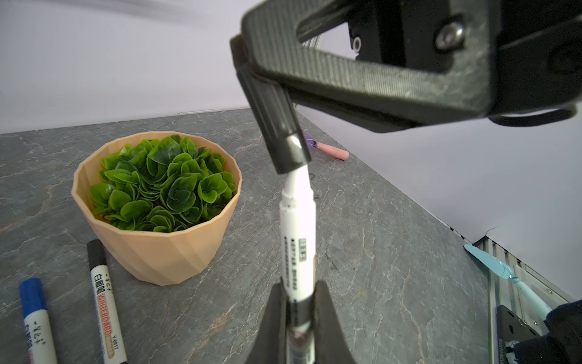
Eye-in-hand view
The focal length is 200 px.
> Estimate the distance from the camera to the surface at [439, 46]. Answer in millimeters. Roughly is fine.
66
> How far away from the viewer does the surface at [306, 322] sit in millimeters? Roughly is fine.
79
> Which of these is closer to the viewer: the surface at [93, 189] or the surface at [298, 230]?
surface at [298, 230]
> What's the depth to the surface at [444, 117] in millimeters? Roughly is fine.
70
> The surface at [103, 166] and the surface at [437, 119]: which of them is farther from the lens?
surface at [103, 166]
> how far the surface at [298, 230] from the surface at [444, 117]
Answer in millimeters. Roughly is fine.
61
